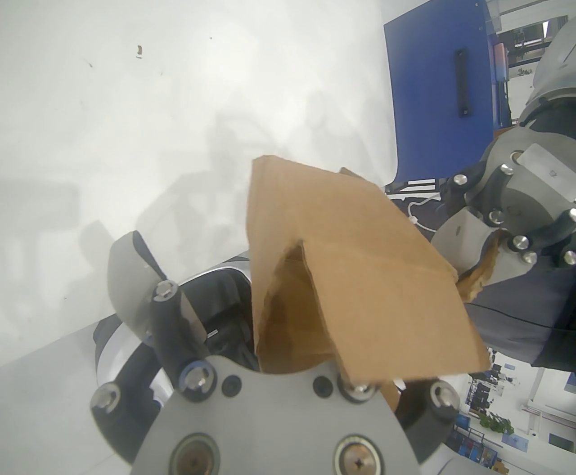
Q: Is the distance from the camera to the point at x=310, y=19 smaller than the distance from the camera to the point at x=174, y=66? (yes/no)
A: No
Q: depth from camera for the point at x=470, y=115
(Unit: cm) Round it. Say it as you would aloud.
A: Forty-four centimetres
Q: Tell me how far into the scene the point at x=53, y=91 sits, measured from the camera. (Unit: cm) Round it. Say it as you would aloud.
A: Fourteen centimetres
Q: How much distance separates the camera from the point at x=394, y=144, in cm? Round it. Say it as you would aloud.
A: Fifty-one centimetres
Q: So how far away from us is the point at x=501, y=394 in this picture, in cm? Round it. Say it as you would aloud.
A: Five hundred twenty-three centimetres
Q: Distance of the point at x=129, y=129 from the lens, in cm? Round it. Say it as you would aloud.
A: Eighteen centimetres
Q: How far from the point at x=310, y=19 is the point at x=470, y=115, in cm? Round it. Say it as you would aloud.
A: Forty-one centimetres
